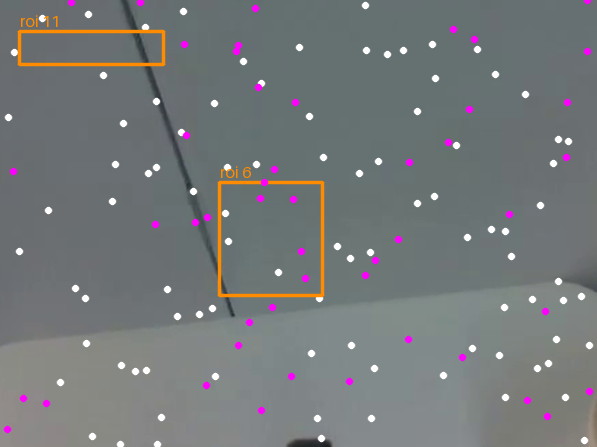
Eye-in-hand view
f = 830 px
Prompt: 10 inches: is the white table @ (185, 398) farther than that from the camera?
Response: yep

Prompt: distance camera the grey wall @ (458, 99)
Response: Looks like 20.5 inches.

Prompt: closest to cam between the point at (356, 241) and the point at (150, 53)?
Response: the point at (150, 53)

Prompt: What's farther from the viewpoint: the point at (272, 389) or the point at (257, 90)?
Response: The point at (272, 389) is further away.

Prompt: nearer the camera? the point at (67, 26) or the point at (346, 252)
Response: Should be the point at (67, 26).

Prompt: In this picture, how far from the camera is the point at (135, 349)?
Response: Estimated at 26.4 inches.

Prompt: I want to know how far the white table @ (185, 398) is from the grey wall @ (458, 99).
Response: My estimate is 11.9 inches.

